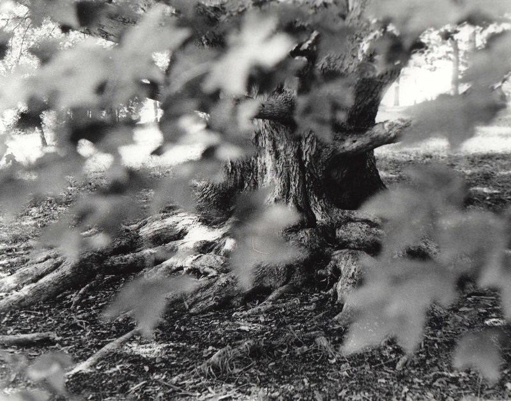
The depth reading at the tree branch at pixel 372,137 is 3.96 metres.
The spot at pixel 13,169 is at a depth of 2.00 metres.
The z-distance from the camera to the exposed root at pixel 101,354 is 3.93 metres.
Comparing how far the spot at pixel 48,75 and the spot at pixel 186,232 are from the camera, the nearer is the spot at pixel 48,75.
